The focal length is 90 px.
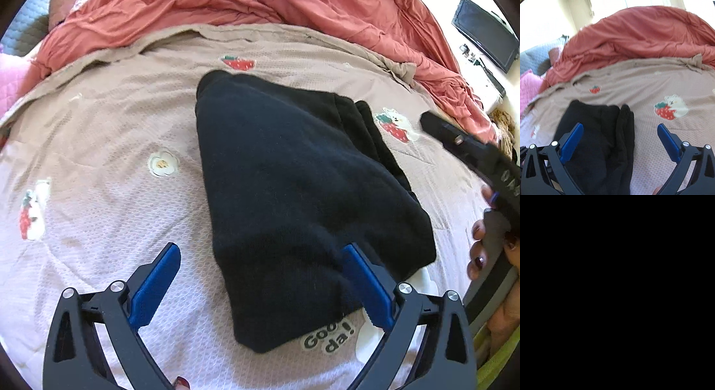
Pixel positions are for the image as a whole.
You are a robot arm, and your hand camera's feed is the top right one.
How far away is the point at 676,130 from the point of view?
6.54 inches

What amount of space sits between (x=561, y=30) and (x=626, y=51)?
2.031 metres

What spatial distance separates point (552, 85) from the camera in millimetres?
597

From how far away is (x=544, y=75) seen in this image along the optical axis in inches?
29.76

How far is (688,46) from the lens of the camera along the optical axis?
33.7 cm

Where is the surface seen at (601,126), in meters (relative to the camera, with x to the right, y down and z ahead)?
(-0.035, 0.063, 0.190)

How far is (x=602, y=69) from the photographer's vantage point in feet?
1.635

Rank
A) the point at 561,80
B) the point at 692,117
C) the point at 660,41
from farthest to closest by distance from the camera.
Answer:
the point at 561,80
the point at 660,41
the point at 692,117

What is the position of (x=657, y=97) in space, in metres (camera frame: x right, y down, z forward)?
(0.122, -0.001, 0.263)

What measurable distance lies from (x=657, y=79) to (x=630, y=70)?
13.6 cm

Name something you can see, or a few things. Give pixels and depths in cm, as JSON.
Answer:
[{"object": "crumpled coral-red duvet", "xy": [651, 37], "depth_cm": 44.5}]

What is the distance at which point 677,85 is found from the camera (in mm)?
272

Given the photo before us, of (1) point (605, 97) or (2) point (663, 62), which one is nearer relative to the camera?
(1) point (605, 97)

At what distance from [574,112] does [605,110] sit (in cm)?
9.0

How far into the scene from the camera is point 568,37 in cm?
139.6

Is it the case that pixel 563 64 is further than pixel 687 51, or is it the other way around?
pixel 563 64

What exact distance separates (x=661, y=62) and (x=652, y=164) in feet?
1.350

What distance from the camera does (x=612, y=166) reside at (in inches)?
4.75
